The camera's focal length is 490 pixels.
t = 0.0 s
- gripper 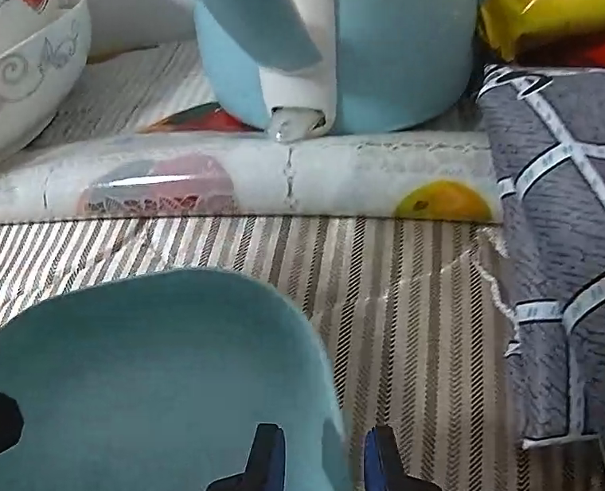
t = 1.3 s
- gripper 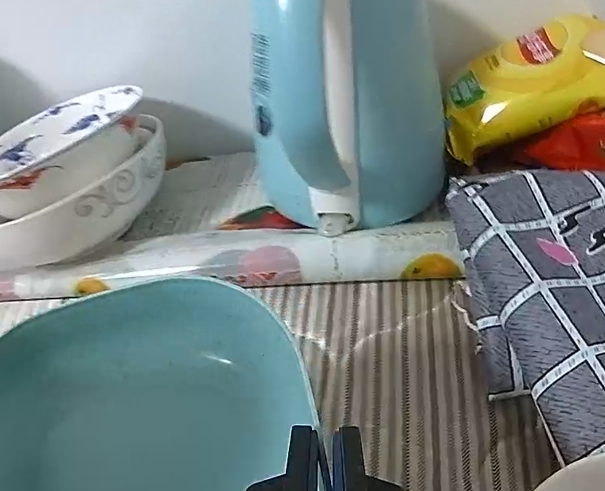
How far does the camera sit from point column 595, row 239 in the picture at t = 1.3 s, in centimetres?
25
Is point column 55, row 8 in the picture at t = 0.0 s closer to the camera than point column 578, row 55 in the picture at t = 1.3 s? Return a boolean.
true
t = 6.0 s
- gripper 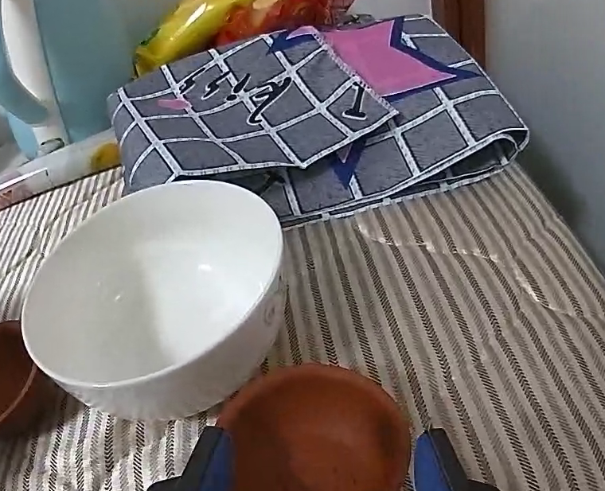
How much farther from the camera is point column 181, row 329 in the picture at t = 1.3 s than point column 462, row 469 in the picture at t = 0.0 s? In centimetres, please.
3
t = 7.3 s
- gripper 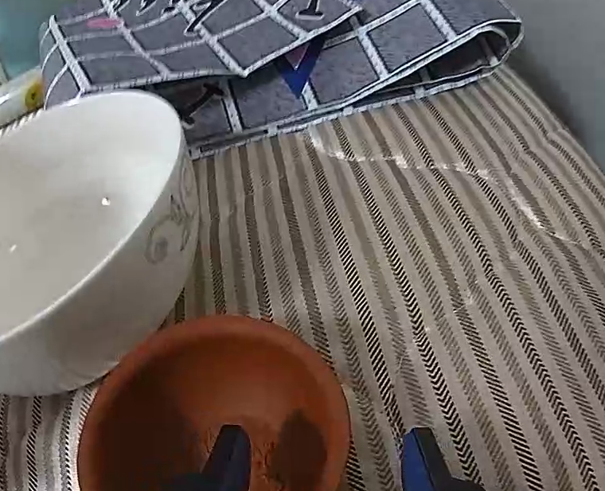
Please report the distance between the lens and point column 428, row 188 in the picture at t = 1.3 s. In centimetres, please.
35
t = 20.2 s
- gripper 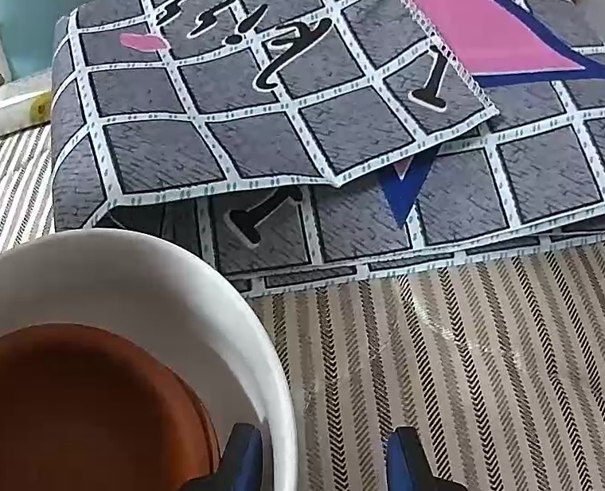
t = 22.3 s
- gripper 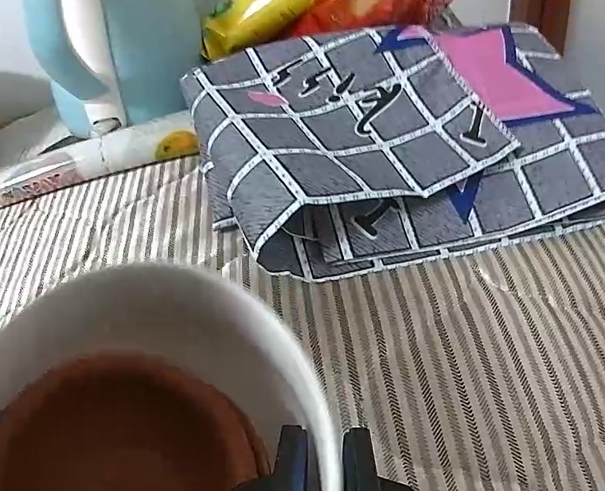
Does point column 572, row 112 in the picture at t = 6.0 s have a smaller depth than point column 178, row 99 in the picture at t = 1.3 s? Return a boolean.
true
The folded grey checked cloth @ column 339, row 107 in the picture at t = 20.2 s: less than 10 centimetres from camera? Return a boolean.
false
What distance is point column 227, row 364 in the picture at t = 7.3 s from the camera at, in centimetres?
13
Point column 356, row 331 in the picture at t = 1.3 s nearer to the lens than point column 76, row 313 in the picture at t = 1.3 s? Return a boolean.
false
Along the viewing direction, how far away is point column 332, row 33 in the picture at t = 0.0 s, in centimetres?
18
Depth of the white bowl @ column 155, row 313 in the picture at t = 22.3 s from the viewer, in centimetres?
14
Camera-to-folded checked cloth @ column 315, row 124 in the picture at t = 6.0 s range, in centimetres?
32
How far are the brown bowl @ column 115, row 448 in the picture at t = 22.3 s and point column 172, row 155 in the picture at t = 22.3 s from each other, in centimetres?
27
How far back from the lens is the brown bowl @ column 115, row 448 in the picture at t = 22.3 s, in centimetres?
12
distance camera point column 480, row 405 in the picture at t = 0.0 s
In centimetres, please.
15
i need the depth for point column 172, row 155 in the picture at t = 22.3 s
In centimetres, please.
36
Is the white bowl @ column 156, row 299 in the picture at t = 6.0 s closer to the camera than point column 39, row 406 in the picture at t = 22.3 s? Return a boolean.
false
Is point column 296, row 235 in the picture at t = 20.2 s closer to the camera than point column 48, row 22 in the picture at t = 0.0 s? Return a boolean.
true
